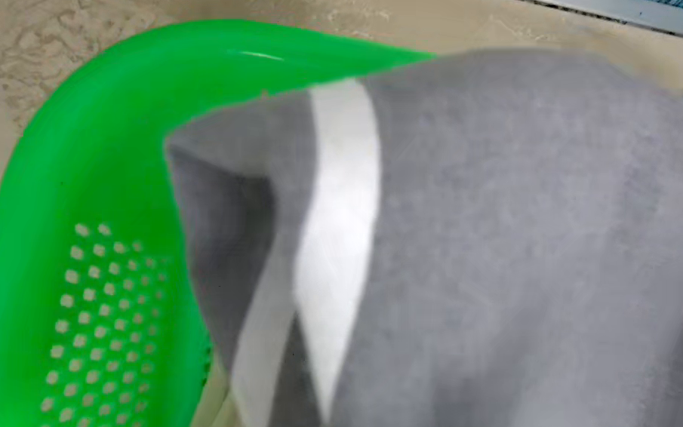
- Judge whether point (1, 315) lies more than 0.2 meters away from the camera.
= No
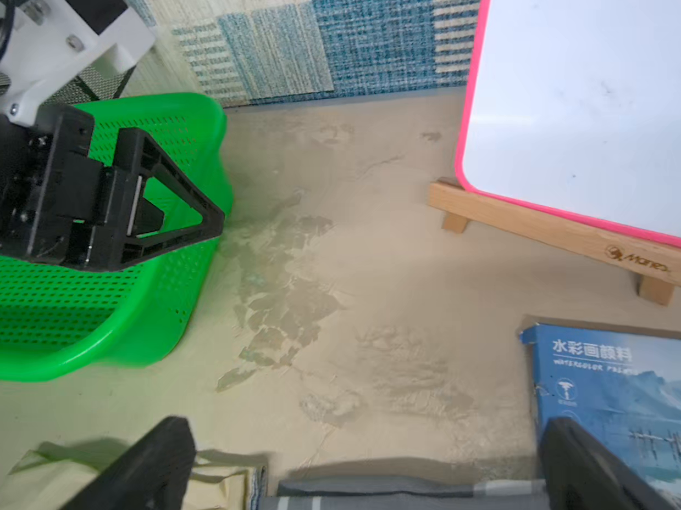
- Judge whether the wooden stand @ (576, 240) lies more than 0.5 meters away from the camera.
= No
